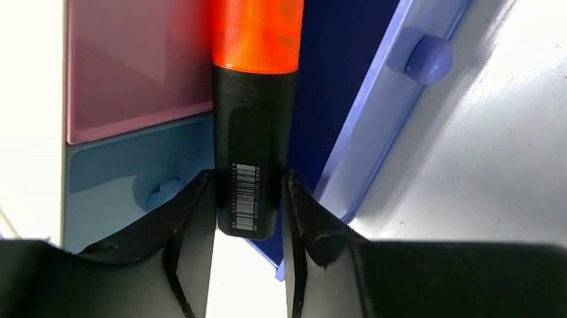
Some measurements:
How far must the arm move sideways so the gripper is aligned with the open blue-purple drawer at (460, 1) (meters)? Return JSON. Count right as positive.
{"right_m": 0.088}

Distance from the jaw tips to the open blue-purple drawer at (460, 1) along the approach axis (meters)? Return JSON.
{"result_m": 0.062}

